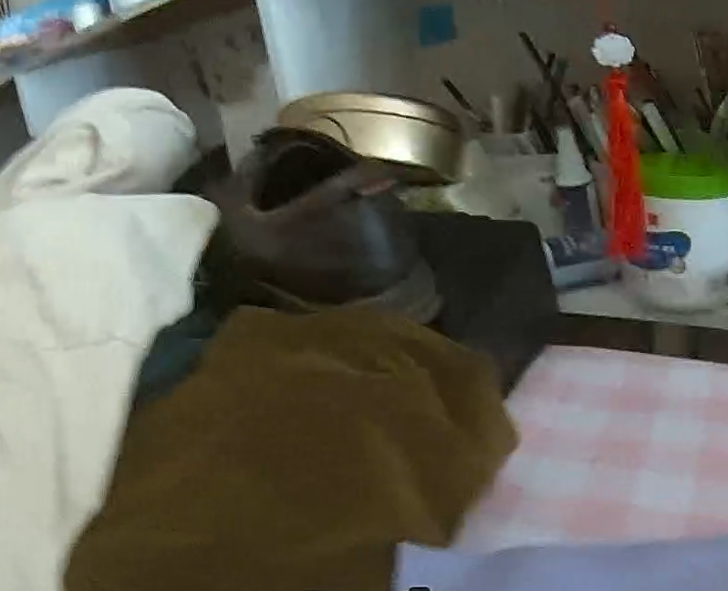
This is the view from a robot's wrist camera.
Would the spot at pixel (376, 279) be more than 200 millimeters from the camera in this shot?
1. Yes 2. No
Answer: 1
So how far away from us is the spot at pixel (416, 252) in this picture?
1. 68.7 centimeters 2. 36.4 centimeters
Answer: 2
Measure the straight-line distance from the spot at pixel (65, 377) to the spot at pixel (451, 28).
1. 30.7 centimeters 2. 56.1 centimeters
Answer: 2
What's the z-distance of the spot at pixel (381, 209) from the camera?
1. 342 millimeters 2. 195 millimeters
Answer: 1
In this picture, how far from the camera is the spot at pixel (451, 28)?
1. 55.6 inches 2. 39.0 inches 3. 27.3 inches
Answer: 3
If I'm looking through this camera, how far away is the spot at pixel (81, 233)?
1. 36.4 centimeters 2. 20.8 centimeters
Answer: 1
